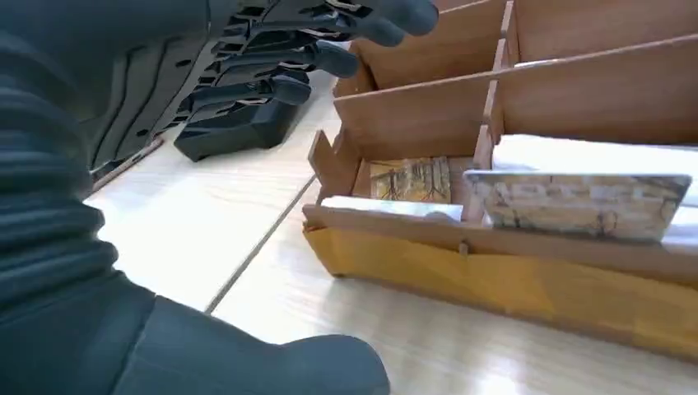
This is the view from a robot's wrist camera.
Prompt: What is the distance between the camera and the spot at (414, 322)? Report lengths in cm. A rough figure will do. Just the number.
Response: 20

Prompt: What depth would a depth sensor at the camera report for the spot at (508, 231)? Report lengths in cm. A rough figure will do. Just the number.
Response: 14

Prompt: Along the viewing direction, how far away is the spot at (214, 132)? Report lengths in cm. A rough figure will do. Just the number.
Response: 45

Prompt: The spot at (285, 134) and the spot at (635, 339): which of them is farther from the lens?
Response: spot at (285, 134)

Prompt: Estimate depth: the spot at (688, 216). Report lengths in cm. A rough figure will do. Just the number.
Response: 13

Prompt: How far away from the viewer does the spot at (532, 128) sit? Report lengths in cm. A rough figure will do. Just the number.
Response: 18

Prompt: what's the real distance the spot at (508, 231) to the spot at (214, 132)
Report lengths in cm. A rough figure will do. Just the number.
Response: 40

